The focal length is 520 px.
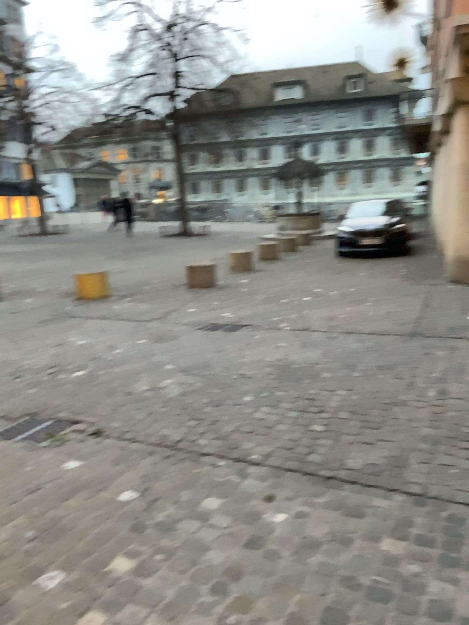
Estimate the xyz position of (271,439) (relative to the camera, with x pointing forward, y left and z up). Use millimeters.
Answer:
(3129, -226, -802)

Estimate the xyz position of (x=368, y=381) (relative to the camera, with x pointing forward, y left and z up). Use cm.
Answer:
(395, -102, -57)

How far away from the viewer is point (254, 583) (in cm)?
191

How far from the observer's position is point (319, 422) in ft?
10.9

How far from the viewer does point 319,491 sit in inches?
100

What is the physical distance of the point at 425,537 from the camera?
215 centimetres

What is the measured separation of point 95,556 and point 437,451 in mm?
1819

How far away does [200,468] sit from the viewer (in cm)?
282

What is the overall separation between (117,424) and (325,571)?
1893 mm

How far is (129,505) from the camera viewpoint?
8.22 feet

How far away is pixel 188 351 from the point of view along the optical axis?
16.3 feet

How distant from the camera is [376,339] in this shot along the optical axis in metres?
4.95

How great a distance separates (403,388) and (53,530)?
8.17 feet

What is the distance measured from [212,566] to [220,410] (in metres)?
1.61

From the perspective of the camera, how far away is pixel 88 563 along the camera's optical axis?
6.84 feet

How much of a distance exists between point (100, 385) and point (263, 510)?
222 centimetres

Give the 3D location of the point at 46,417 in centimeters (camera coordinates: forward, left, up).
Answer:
(369, 132, -79)
